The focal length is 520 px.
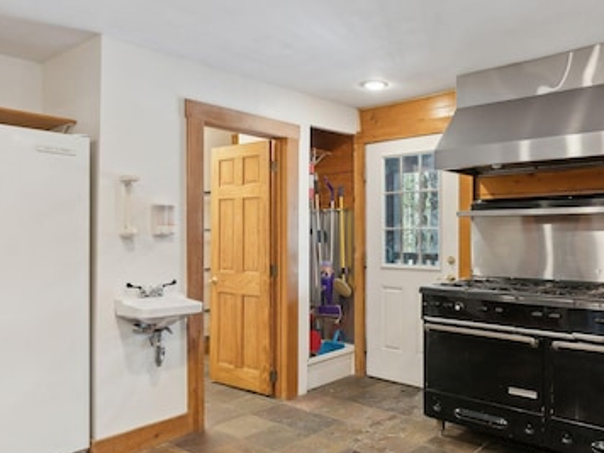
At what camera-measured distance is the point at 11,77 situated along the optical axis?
11.8 feet

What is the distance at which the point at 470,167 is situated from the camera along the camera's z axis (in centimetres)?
324

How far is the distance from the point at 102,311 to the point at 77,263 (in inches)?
12.3

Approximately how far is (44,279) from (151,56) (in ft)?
4.77

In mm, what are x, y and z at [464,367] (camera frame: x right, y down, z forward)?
(989, 859, 2986)

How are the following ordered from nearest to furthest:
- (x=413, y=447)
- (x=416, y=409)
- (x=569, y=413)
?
(x=569, y=413) → (x=413, y=447) → (x=416, y=409)

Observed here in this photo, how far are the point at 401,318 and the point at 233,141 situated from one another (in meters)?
2.47

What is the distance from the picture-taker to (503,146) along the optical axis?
3029mm

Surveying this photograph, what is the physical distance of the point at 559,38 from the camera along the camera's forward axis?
2868 mm

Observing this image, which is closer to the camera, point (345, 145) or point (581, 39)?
point (581, 39)

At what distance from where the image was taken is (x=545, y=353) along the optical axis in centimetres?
263

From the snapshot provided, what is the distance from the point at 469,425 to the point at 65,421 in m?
2.27

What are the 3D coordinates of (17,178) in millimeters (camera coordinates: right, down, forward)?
(-1407, -230, 2854)

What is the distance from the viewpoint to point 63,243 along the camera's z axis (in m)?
2.98

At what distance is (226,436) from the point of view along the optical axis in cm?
337

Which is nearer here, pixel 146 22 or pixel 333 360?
pixel 146 22

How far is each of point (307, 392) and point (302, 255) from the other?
1.13m

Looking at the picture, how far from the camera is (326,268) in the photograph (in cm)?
489

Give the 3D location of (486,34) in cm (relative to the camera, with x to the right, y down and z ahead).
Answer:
(106, -109, 288)

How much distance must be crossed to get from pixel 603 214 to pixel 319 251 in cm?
258

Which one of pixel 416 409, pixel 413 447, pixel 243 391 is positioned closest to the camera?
pixel 413 447

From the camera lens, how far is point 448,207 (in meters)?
4.00

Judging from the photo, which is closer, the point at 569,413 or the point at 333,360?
the point at 569,413
